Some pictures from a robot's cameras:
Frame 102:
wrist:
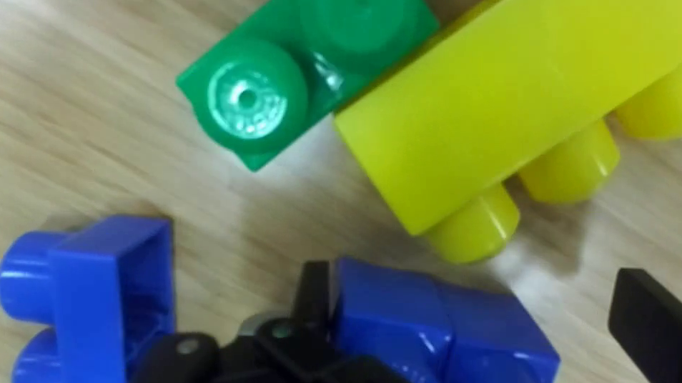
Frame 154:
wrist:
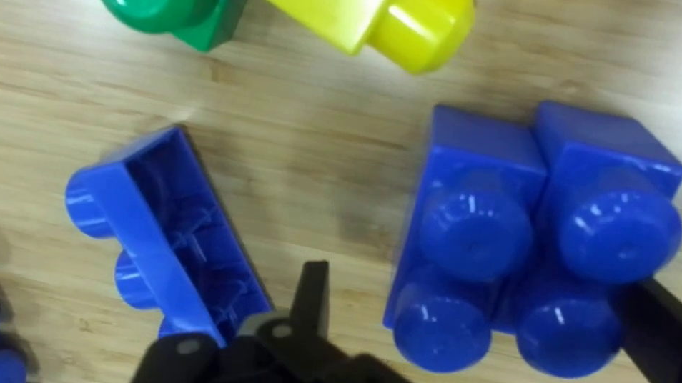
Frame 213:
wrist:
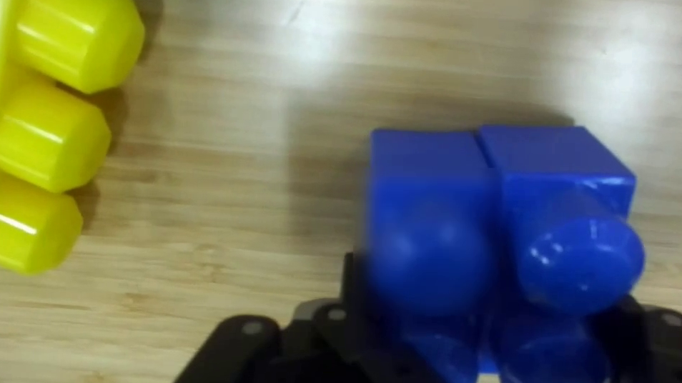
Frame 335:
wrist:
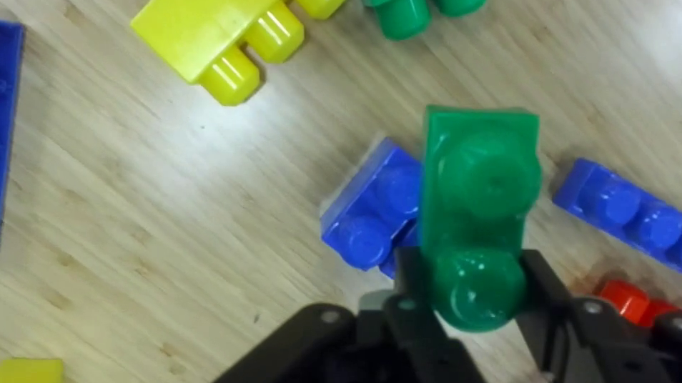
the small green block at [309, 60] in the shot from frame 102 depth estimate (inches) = 5.2
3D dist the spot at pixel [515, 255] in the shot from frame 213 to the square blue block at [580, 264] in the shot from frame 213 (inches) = 0.6
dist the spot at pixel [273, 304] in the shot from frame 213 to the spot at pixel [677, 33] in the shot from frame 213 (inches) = 6.1
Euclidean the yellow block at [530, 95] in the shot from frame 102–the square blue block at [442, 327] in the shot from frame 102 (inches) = 2.6
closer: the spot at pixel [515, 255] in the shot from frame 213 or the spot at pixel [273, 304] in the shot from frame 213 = spot at pixel [515, 255] in the shot from frame 213
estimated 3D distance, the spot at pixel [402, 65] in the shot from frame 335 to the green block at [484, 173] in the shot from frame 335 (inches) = 6.6
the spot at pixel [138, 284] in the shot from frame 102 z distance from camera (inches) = 6.5
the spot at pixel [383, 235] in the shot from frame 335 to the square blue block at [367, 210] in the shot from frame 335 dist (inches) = 0.8
